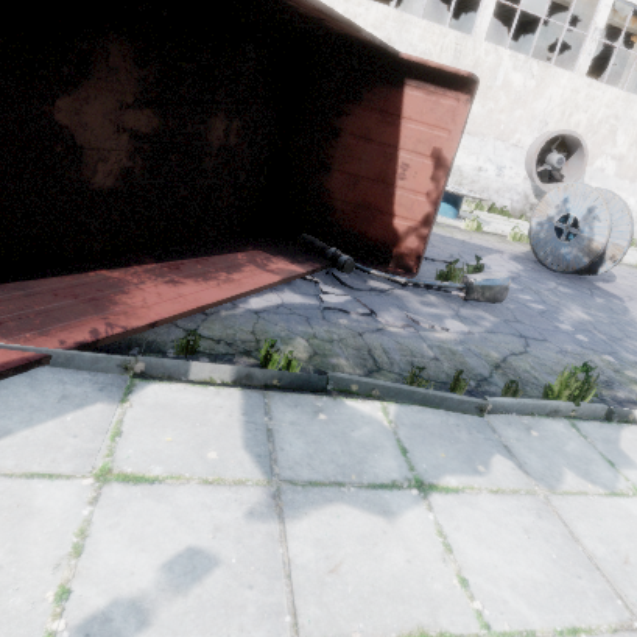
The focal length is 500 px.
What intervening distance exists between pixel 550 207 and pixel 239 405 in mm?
9940

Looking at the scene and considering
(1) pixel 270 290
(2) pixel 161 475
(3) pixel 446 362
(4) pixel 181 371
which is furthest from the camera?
(1) pixel 270 290

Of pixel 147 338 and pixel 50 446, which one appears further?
pixel 147 338

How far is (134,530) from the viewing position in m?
2.77

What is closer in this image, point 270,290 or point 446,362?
point 446,362

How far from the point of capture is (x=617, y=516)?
369 cm

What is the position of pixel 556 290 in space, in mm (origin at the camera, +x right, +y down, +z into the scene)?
(4758, -573, 9553)

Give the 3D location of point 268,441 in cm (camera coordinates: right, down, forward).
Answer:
(-33, 83, 361)

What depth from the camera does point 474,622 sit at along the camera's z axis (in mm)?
2697

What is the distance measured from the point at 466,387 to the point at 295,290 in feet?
8.23

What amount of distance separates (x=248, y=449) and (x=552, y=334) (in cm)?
533

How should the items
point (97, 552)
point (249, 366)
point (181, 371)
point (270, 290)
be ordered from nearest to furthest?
point (97, 552), point (181, 371), point (249, 366), point (270, 290)

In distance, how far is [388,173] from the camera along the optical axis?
7.22 m

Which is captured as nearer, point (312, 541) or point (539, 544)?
point (312, 541)

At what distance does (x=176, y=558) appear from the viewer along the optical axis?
2.68 m

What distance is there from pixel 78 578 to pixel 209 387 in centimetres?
169

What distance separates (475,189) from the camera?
1702 centimetres

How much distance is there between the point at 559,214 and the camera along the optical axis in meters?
10.9

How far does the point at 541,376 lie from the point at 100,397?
14.9 ft

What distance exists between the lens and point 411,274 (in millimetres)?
7653

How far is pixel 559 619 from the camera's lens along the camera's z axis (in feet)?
9.24

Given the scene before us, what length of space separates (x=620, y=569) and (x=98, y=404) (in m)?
3.54

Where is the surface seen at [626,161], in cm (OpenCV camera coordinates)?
(1171, -596, 1746)
